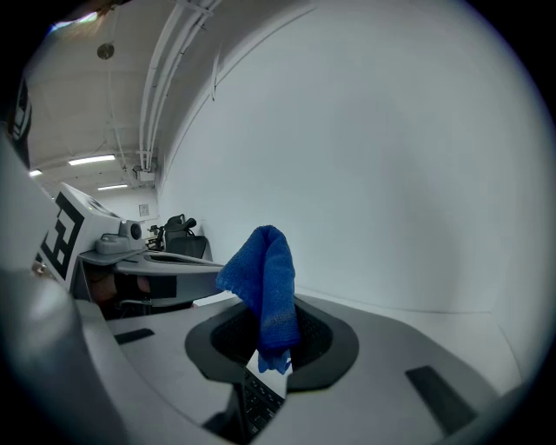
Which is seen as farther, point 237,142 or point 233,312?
point 237,142

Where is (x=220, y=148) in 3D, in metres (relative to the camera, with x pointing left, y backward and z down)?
(0.355, -0.723, -0.510)

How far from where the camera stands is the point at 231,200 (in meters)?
0.718

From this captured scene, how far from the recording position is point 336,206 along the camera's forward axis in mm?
372

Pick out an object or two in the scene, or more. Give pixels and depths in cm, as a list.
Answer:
- cloth (265, 282): 9.4 cm

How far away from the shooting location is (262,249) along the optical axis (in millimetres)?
107

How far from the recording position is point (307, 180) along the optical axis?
0.418 metres

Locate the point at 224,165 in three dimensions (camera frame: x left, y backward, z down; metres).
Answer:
(0.309, -0.714, -0.376)

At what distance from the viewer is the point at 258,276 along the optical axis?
0.315 ft

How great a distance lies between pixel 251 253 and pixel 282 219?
0.416 meters

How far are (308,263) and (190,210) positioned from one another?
133.5 centimetres

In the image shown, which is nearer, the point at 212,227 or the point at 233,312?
the point at 233,312

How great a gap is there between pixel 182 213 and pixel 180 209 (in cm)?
9.3

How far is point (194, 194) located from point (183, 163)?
1.822 feet

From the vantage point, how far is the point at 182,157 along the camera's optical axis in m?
1.278

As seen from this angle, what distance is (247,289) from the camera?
0.086 m

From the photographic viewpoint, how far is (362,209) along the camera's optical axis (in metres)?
0.326

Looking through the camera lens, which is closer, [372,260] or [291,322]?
[291,322]
